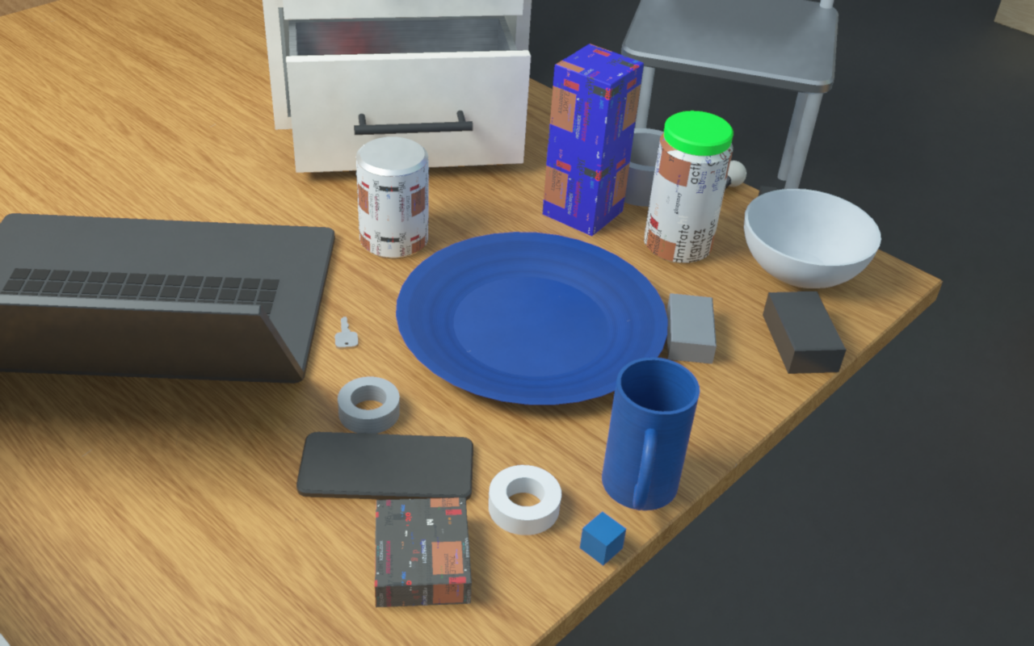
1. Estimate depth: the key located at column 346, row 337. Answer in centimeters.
104.4
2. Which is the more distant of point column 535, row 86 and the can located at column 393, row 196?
point column 535, row 86
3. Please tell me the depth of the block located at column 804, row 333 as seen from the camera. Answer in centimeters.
104.2
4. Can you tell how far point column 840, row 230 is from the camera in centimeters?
119.1
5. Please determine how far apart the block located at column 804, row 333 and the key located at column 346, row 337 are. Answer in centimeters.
44.3
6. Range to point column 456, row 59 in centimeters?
118.0
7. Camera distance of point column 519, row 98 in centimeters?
122.5
